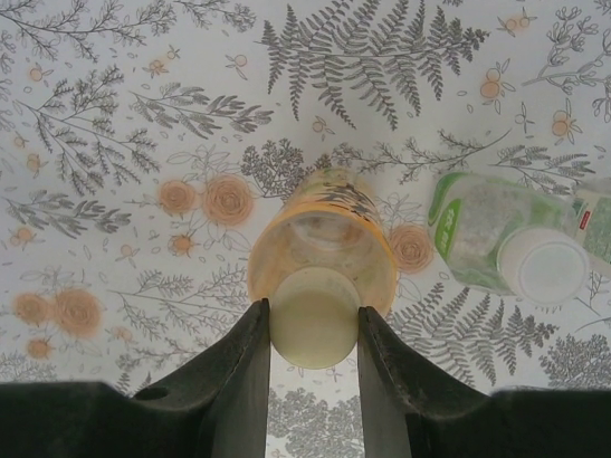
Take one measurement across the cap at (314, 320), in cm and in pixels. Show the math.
Physical span ≈ 3.3 cm
Endpoints: (314, 267), (314, 369)
Span in pixels = 369 - 267 = 102 px
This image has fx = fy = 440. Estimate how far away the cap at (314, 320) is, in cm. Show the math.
Distance = focal length · physical span / span in pixels = 440 · 3.3 / 102 = 14.2 cm
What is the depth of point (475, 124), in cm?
31.8
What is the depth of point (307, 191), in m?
0.212
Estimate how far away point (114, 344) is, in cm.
38.9
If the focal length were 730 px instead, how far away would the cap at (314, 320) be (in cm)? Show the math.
Distance = focal length · physical span / span in pixels = 730 · 3.3 / 102 = 23.6 cm
